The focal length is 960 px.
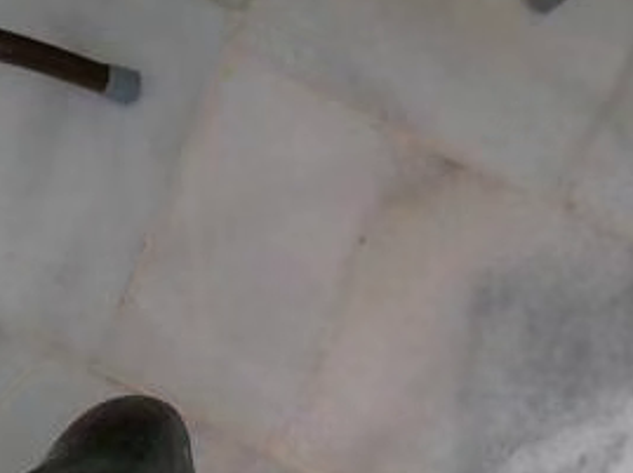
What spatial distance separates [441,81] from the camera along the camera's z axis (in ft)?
2.401

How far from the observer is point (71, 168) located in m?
0.716

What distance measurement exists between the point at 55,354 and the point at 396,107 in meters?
0.308

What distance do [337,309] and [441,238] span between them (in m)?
0.091

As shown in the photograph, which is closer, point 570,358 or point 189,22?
point 570,358

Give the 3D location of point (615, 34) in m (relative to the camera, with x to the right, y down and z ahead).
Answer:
(0.227, -0.152, 0.740)

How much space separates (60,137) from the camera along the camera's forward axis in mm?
724

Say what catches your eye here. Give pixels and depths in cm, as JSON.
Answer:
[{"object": "tiled floor", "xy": [523, 271], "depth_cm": 68.5}]

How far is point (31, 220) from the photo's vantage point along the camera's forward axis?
2.311 feet

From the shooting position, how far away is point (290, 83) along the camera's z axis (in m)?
0.734

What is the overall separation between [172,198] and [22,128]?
0.417ft

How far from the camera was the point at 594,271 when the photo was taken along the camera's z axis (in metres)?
0.684

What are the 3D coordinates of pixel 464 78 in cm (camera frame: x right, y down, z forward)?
(11.2, -11.7, 73.2)

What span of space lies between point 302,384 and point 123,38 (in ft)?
0.984

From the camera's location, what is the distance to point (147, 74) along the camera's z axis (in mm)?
740

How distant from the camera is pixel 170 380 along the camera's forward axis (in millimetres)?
667
